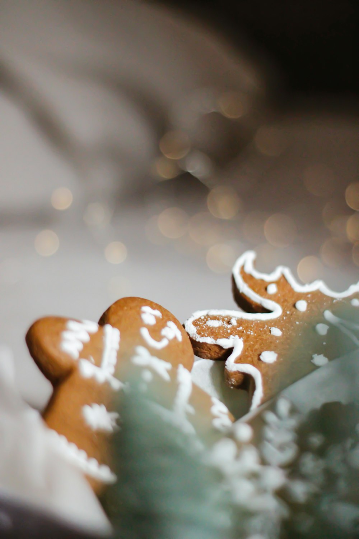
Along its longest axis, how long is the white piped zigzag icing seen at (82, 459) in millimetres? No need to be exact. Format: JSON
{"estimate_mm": 30}

